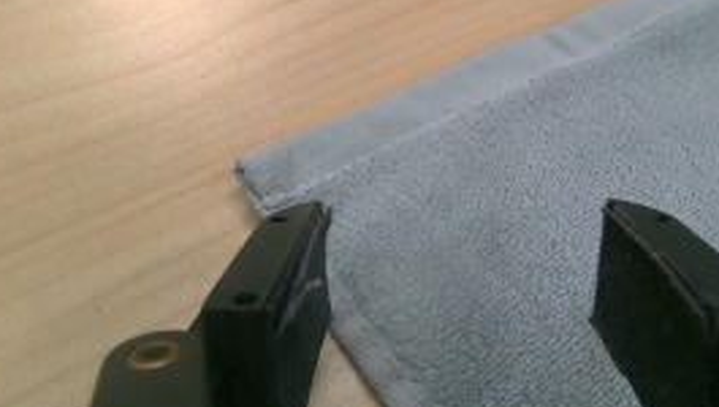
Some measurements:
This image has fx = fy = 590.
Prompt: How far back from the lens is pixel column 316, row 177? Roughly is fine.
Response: About 14 centimeters.

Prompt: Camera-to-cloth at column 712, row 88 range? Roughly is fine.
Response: About 18 centimeters.

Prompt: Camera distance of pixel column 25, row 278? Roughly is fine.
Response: About 12 centimeters.

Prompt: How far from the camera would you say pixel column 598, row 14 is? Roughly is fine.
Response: About 19 centimeters.

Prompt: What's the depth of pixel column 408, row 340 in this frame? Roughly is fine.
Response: About 12 centimeters.

